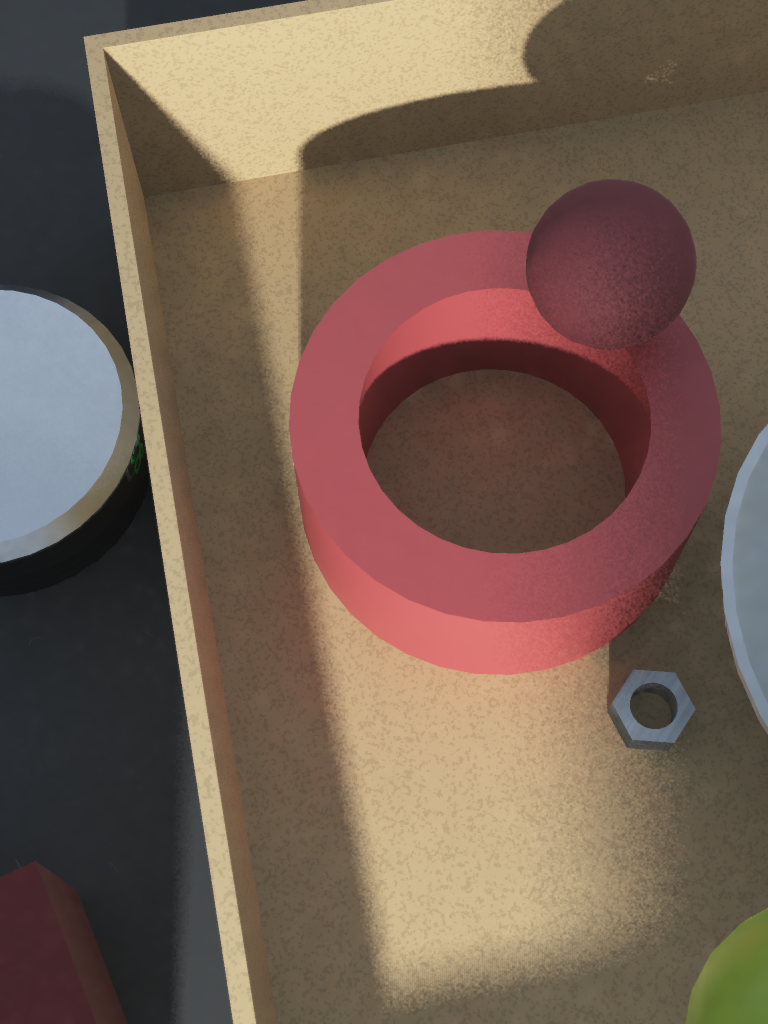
<question>Please compute the straight-line distance between the nut seen at x=661, y=688 and the ball seen at x=611, y=264. I need it in cm. Answer in JSON.</question>
<answer>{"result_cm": 11.8}</answer>
<question>Tell me how far into the scene the nut seen at x=661, y=688 sits, measured from the camera. I need it in cm. Answer in JSON.</question>
<answer>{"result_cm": 41.3}</answer>
<question>From the camera, how far is the ball seen at x=611, y=264 (cm)? Answer in JSON.</question>
<answer>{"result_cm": 36.9}</answer>
<question>How far into the scene is point x=659, y=163, counting from the camera (cm)? Answer in JSON.</question>
<answer>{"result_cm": 48.3}</answer>
<question>How much distance separates the camera from point x=548, y=563 (cm)? Answer in JSON.</question>
<answer>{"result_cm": 38.3}</answer>
<question>what is distance of point x=567, y=690 to the camera
I need it in cm. Answer in JSON.</question>
<answer>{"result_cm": 42.0}</answer>
